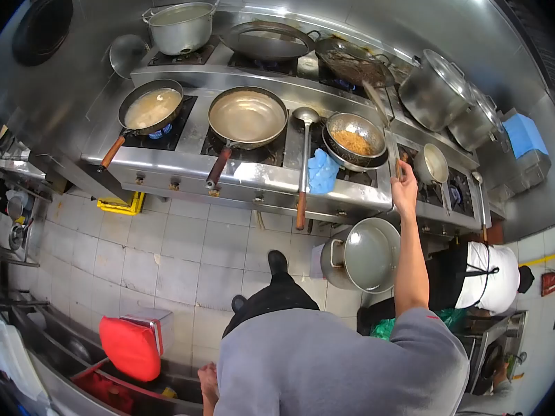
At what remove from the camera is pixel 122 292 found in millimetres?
1083

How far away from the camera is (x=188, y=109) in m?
0.762

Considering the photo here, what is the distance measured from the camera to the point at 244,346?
35.2cm

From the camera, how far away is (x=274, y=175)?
0.750 m

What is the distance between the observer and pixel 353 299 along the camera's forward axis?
4.612 ft

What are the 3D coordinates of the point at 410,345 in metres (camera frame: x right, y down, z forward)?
(0.173, 0.177, 0.193)

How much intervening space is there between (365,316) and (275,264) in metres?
0.763

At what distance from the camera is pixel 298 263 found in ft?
4.669

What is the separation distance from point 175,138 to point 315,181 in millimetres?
548

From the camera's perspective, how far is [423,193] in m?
0.847

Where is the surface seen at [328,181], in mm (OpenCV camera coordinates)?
(184, -94, 746)

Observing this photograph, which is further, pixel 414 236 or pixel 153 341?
pixel 153 341

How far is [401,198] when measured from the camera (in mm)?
451

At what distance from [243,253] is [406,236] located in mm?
1137

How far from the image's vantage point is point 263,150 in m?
0.767

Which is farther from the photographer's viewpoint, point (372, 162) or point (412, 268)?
point (372, 162)

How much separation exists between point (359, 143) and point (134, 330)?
51.15 inches

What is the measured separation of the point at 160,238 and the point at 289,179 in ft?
3.428

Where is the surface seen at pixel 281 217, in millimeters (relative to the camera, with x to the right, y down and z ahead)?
(27, 63, 1476)

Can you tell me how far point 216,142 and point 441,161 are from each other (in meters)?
1.029
